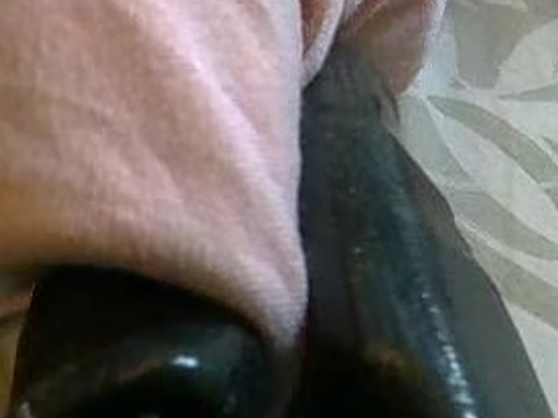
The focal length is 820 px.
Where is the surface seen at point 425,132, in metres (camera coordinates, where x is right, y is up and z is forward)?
(0.036, 0.019, 0.201)

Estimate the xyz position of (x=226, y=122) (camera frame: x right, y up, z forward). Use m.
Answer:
(-0.004, 0.006, 0.055)

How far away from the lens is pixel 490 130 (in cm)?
20.6

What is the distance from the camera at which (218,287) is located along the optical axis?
5.5cm

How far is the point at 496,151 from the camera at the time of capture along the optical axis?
0.203 metres

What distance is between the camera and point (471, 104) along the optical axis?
208 mm

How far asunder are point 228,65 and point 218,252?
0.044 ft

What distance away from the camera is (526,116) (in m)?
0.210

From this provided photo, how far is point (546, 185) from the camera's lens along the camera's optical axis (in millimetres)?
201

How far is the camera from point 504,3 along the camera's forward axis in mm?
225

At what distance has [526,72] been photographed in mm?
217

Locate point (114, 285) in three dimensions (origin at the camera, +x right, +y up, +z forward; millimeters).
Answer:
(-11, -5, 56)

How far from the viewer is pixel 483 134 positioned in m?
0.205
